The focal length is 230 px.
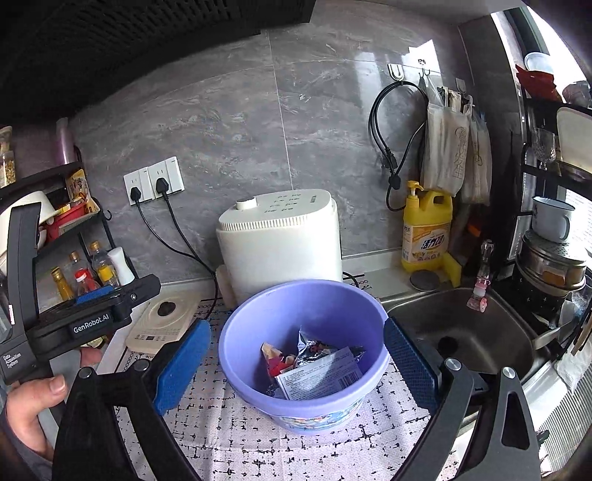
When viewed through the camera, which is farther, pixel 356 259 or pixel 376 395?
pixel 356 259

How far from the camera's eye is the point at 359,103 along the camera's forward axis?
430mm

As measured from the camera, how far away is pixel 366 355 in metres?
0.276

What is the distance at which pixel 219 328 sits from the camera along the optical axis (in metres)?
0.489

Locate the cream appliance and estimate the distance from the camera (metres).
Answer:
[281, 241], 0.314 metres

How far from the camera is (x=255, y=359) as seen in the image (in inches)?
11.71

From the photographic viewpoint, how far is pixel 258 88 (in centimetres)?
40.4

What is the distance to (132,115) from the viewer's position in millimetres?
384

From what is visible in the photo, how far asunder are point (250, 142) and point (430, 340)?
2.182 ft

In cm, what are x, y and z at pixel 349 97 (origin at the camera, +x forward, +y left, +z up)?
(42.3, -12.3, 36.0)

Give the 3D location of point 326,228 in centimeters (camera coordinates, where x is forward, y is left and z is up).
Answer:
(32.5, -4.4, 3.7)

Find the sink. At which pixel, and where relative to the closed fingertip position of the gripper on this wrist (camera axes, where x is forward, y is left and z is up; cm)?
(463,333), offset (33.9, -45.5, -18.1)

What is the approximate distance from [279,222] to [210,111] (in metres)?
0.348

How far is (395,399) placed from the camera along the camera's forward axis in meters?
0.274

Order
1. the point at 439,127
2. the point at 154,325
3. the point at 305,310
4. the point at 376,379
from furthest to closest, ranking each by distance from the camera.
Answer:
the point at 154,325 → the point at 439,127 → the point at 305,310 → the point at 376,379

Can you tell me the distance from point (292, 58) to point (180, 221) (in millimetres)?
486

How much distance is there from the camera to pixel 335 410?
16.2 centimetres

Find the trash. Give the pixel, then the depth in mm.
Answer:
(315, 370), 248 mm

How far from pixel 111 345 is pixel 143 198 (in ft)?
1.271

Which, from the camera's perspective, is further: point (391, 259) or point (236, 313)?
point (391, 259)
